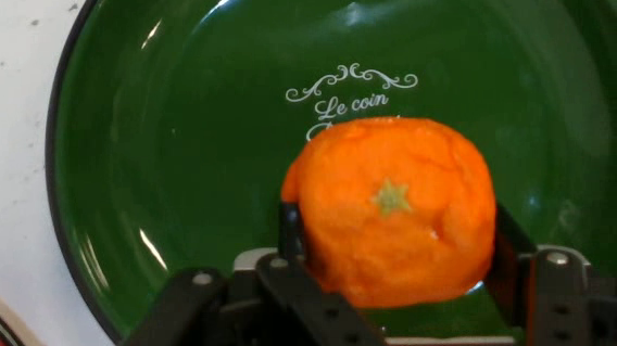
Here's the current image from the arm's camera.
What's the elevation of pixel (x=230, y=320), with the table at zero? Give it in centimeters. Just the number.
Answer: 12.9
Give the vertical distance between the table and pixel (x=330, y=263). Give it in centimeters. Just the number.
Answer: 9.5
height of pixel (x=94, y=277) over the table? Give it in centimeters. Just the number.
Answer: 2.6
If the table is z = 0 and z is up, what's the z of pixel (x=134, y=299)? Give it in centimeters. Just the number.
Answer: 1.8
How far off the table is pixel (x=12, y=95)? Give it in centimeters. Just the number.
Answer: 0.0
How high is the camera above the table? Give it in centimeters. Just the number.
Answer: 26.3
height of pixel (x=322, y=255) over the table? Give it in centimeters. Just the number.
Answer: 9.4
